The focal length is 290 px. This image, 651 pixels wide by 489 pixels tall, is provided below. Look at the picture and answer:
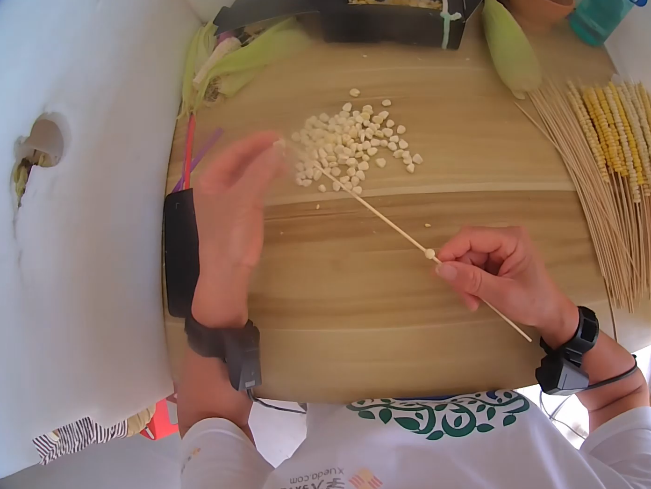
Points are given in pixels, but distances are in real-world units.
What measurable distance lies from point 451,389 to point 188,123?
491mm

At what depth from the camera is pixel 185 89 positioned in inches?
13.99

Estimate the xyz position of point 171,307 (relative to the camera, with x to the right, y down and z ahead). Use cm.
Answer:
(-20.7, 8.2, 33.5)

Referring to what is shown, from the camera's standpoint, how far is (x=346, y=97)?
0.314 metres

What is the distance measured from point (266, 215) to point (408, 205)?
0.526 ft

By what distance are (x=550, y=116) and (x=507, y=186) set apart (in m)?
0.131

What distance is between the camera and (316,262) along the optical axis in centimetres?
30.8

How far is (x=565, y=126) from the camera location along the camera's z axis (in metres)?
0.249

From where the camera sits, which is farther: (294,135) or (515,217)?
(294,135)

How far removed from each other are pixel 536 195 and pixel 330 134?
0.249m

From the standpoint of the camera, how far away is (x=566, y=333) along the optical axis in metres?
0.182

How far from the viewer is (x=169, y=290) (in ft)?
1.106

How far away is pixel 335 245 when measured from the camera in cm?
30.6

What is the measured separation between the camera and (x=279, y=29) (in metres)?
0.325

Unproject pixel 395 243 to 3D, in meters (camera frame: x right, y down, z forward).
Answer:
(0.073, -0.001, 0.293)

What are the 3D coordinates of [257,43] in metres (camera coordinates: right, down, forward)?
(-0.106, -0.282, 0.326)

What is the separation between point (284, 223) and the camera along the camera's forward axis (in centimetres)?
32.0

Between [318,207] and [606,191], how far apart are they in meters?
0.373

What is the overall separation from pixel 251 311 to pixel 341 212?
15.5 cm
